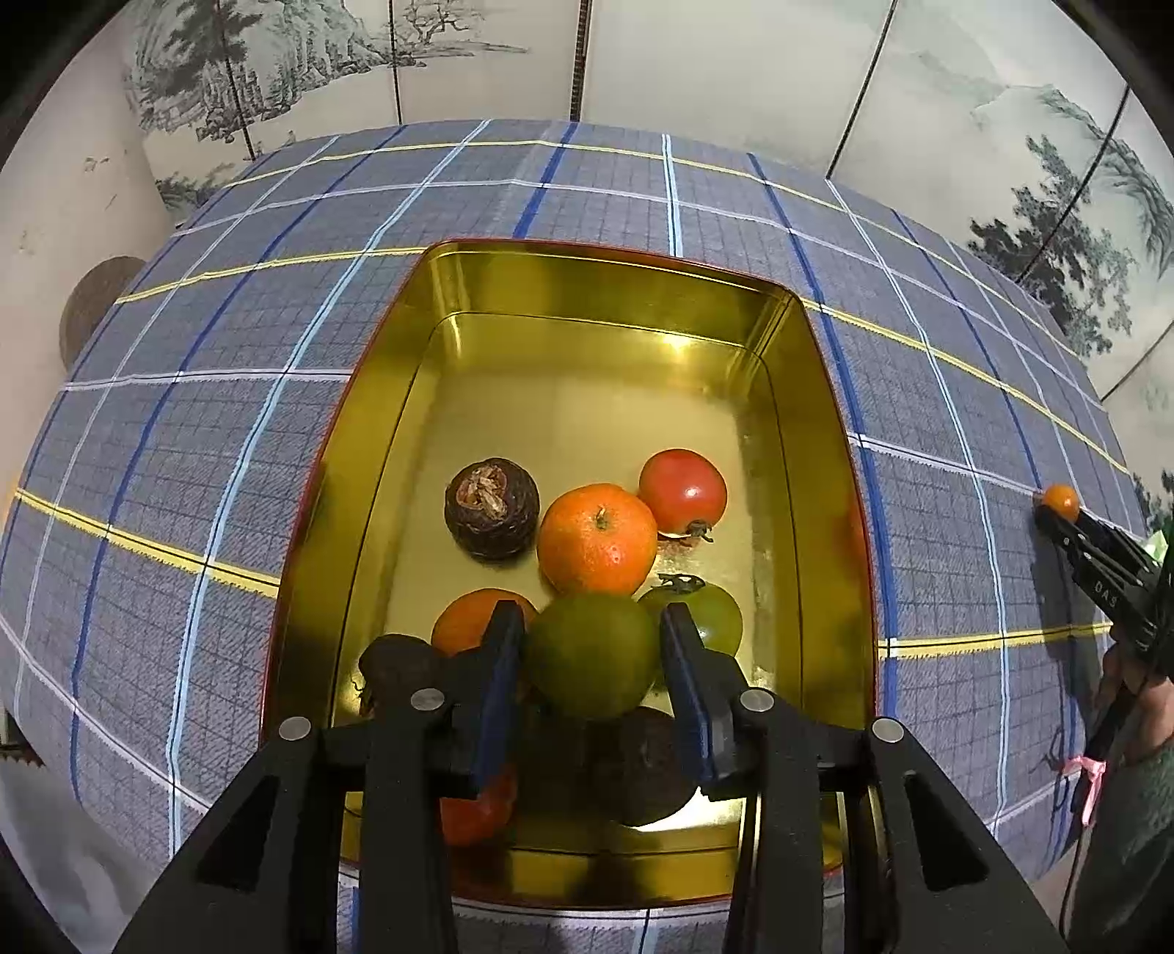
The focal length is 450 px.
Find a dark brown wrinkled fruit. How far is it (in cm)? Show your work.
Location: (491, 501)
Opposite edges: (492, 458), (492, 561)
Size in pixels = 561 - 458 = 103 px
Physical size ≈ 3.6 cm
Distance = focal length · physical size / size in pixels = 450 · 3.6 / 103 = 15.7 cm
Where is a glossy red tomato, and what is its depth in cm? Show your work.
Location: (682, 488)
Opposite edges: (639, 488), (726, 495)
Size in pixels = √((726 - 639)² + (495 - 488)²) = 87 px
Physical size ≈ 3.2 cm
Distance = focal length · physical size / size in pixels = 450 · 3.2 / 87 = 16.6 cm
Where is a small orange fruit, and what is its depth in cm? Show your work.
Location: (596, 534)
Opposite edges: (538, 536), (656, 541)
Size in pixels = √((656 - 538)² + (541 - 536)²) = 118 px
Physical size ≈ 3.8 cm
Distance = focal length · physical size / size in pixels = 450 · 3.8 / 118 = 14.5 cm
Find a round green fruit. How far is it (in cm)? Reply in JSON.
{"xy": [593, 647], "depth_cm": 9.5}
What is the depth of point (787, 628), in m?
0.16
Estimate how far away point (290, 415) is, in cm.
18.5
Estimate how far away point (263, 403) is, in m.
0.19
